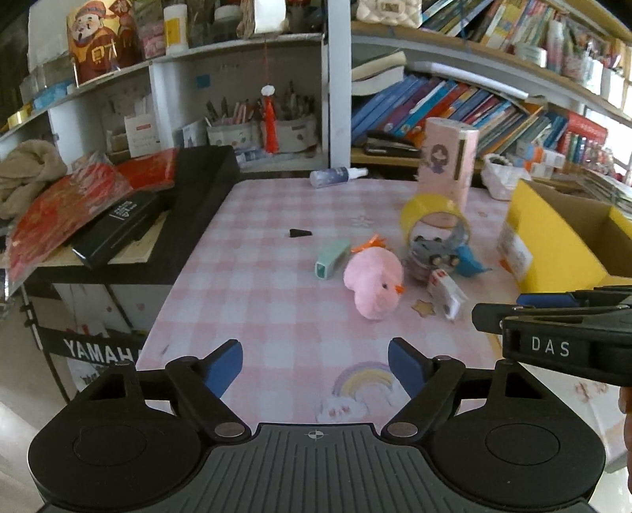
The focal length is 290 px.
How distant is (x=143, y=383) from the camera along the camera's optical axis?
7.8 cm

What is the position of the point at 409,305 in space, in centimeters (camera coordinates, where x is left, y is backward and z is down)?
(-10.2, -31.4, 3.6)

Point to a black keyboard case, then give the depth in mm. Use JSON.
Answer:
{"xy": [205, 170], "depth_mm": 511}

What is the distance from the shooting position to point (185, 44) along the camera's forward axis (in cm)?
46.5

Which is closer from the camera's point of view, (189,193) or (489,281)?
(489,281)

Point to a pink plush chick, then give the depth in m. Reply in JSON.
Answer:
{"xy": [375, 282], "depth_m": 0.282}

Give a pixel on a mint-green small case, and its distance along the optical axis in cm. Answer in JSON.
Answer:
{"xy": [331, 259], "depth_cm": 34.6}

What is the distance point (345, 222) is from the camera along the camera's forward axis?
0.45m

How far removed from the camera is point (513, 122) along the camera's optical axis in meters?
0.55

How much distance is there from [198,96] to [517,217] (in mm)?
865

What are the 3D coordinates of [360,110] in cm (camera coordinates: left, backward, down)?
(-9.6, -58.5, -36.2)

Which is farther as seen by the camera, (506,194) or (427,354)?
(506,194)

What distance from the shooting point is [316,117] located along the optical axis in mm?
698

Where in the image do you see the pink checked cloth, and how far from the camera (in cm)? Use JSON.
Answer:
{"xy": [256, 296], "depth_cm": 32.8}

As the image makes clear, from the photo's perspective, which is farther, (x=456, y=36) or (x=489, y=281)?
(x=456, y=36)

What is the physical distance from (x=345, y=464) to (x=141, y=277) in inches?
16.53

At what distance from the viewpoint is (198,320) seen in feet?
0.98

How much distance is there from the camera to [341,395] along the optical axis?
23.5 cm

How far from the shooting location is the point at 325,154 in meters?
0.61

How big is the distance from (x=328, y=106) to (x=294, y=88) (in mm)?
281
